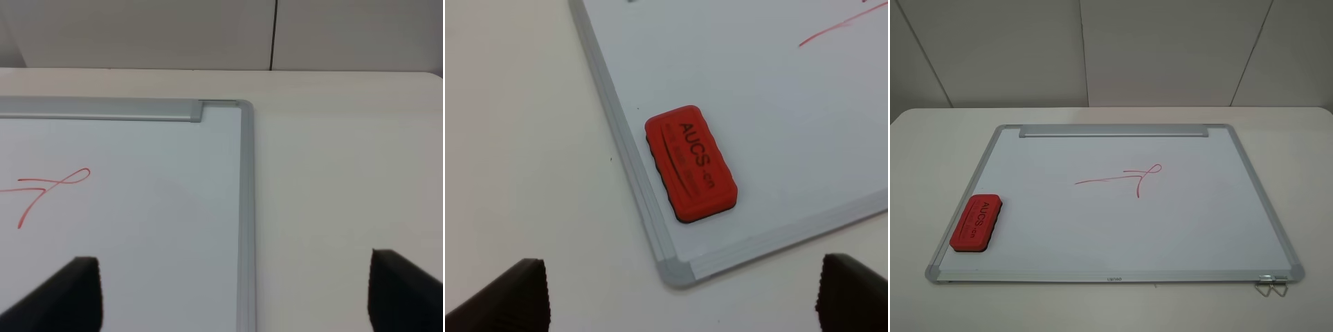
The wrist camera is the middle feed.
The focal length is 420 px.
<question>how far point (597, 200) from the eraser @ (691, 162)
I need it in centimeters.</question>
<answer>9.1 cm</answer>
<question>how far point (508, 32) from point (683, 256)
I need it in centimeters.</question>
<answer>34.4 cm</answer>
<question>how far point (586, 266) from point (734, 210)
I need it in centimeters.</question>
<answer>13.3 cm</answer>
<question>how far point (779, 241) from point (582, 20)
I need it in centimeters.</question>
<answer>34.1 cm</answer>
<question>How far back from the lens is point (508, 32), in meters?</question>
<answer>0.499 m</answer>
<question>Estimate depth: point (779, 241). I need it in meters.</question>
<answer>0.346 m</answer>
